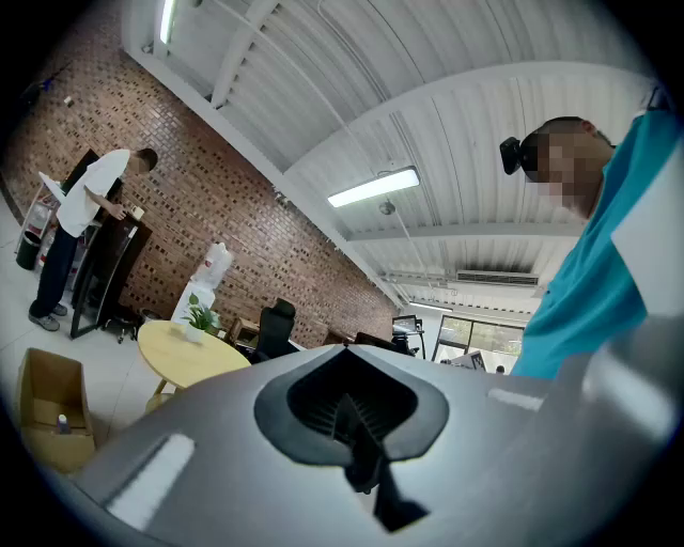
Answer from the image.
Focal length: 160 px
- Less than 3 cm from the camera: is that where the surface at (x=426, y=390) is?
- no
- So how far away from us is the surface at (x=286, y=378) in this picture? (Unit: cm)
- approximately 7.0 cm
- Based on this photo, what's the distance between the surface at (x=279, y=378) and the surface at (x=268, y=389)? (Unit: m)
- approximately 0.009 m
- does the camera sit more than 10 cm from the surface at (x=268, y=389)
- no
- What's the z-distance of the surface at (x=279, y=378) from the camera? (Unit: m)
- approximately 0.069 m
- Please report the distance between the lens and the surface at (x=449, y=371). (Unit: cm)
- approximately 6.8 cm
